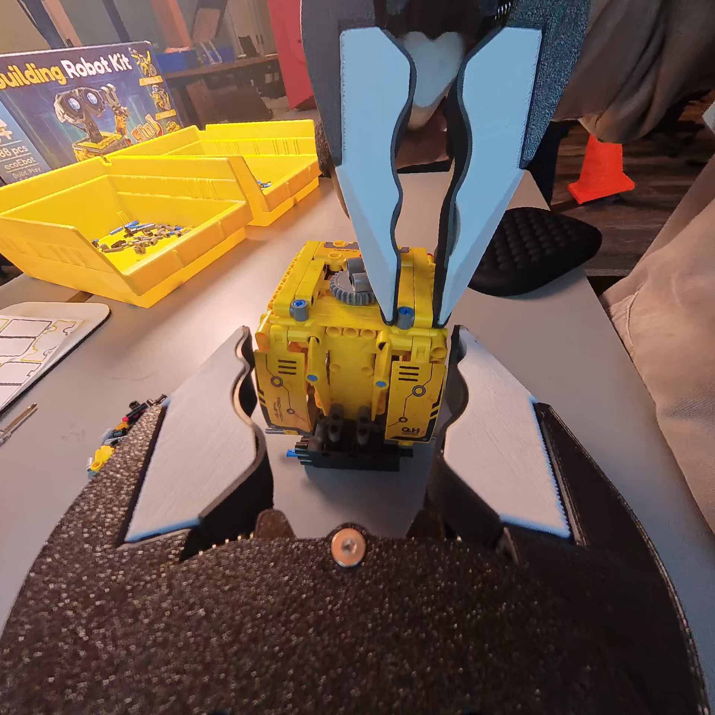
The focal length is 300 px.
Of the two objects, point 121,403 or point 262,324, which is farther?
point 121,403

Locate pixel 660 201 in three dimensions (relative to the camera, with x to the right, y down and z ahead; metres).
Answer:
(1.926, -0.989, 1.905)

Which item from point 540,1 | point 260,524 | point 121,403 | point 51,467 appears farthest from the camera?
point 121,403

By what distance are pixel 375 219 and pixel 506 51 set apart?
0.219 ft

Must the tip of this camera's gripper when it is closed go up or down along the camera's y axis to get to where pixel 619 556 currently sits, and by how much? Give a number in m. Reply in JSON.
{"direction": "down", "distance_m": 0.051}

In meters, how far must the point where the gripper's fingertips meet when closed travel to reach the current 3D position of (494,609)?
0.121

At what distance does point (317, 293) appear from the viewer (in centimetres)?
15.3

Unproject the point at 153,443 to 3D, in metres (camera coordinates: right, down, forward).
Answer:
(-0.051, 0.022, 0.075)

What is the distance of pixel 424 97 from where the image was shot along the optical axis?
130 mm

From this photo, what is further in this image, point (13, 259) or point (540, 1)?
point (13, 259)

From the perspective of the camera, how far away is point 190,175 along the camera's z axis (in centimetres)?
43.5

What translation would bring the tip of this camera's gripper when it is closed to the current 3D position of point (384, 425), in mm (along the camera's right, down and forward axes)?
(15, 52, 14)

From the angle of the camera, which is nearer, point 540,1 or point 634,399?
point 540,1

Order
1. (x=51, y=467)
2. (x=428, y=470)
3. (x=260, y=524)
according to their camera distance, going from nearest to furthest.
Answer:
(x=260, y=524), (x=428, y=470), (x=51, y=467)

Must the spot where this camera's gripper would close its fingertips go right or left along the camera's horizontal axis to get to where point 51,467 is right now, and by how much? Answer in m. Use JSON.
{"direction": "left", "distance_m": 0.226}

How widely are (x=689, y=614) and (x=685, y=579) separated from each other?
0.015 metres

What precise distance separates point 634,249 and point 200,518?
2.197m

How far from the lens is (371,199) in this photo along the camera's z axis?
115mm

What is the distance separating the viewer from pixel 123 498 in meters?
0.063

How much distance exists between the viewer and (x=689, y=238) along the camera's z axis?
0.206 meters

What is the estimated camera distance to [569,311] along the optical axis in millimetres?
282

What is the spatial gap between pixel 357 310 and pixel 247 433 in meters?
0.084

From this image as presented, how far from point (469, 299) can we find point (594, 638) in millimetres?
295

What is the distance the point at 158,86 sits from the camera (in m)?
0.539

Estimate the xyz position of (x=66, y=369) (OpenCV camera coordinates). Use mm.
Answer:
(-286, 12, 294)

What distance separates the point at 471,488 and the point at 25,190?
66.0 cm

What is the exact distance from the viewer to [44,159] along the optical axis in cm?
44.4
